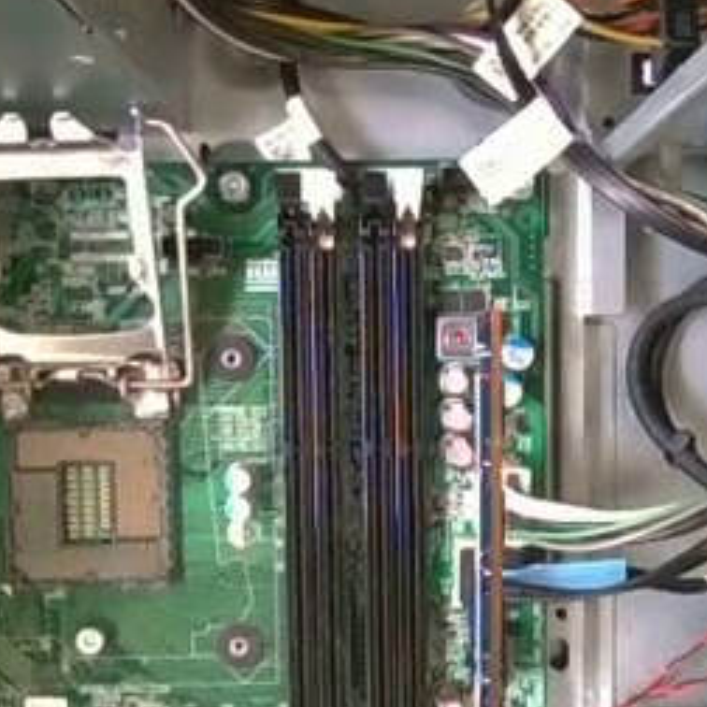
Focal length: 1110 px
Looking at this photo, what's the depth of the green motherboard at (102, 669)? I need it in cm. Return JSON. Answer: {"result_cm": 29.0}
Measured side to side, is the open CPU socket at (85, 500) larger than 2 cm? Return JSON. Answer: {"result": true}
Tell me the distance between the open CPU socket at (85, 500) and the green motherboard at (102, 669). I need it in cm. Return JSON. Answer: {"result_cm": 4.5}
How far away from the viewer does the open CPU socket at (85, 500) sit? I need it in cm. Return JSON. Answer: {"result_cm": 28.6}
